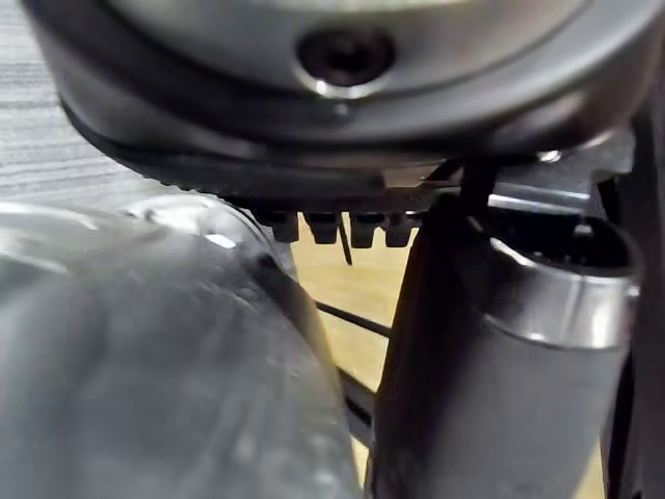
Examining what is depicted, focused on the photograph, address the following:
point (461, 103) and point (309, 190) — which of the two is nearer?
point (461, 103)

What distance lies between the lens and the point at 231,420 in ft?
0.409

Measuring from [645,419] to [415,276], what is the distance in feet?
0.523

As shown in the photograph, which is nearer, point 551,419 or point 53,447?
point 551,419

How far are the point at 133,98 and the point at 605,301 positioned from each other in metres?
0.078

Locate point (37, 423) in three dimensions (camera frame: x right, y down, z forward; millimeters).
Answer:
(-102, 52, 100)

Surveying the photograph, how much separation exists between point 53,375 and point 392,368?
0.428 feet

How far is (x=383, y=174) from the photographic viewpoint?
0.061 meters

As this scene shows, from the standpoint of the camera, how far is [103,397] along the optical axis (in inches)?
4.49

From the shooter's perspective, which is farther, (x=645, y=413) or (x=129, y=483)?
(x=645, y=413)

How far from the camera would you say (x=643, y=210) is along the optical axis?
119mm

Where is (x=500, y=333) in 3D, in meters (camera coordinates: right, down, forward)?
(0.024, 0.010, 0.048)

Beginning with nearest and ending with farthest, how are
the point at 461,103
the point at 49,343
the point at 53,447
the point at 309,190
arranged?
the point at 461,103, the point at 309,190, the point at 53,447, the point at 49,343

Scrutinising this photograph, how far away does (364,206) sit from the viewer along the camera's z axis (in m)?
0.080

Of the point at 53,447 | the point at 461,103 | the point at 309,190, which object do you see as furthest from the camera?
the point at 53,447

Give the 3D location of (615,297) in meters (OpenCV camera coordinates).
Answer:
(0.040, 0.005, 0.046)

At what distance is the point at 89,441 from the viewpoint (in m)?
0.101

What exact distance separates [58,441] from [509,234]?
0.144 m

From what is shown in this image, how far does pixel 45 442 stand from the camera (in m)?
0.097

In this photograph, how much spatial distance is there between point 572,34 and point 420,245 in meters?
0.039

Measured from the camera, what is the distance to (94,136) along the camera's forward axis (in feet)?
0.190

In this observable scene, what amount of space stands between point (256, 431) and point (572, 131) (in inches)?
5.44

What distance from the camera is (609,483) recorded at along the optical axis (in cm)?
16.4
